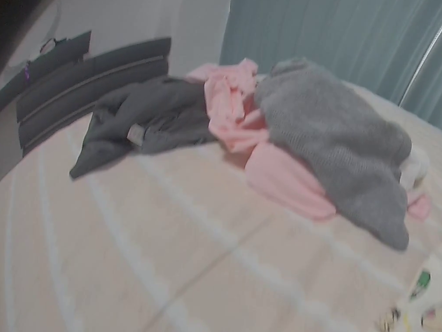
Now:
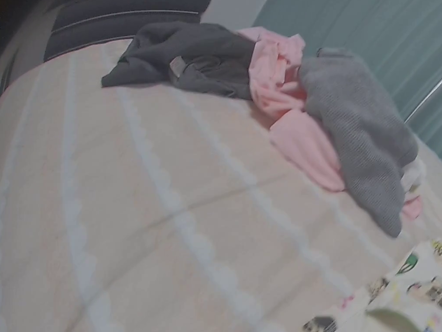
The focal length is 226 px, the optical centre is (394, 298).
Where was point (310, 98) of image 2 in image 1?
[271, 128]
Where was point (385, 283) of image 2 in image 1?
[397, 314]
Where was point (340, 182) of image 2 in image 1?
[330, 206]
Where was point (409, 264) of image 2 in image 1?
[421, 285]
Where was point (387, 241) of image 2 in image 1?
[395, 258]
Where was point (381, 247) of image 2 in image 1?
[388, 270]
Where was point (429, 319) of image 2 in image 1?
out of view
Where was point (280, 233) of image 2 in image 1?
[274, 292]
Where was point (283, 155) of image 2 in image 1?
[265, 195]
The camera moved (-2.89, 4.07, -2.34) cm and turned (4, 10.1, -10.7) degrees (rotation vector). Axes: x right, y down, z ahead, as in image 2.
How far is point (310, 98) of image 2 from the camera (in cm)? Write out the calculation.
In image 1: (271, 128)
Lens distortion: too large to triangulate
Estimated depth ~ 19.9 cm
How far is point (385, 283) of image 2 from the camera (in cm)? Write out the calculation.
In image 1: (397, 314)
Lens distortion: small
Corrected for the turn = (397, 314) rotated by (-4, -10.1, 10.7) degrees = (352, 327)
Shift in y = 327 - 283 = 44 px
Pixels from centre = 327 - 298 = 29 px
Depth = (focal length * move down - pixels from centre * move ahead) / shift = (226 * 4.07 - 29 * (-2.34)) / 44 = (919.82 - (-67.86)) / 44 = 987.68 / 44 = 22.4 cm
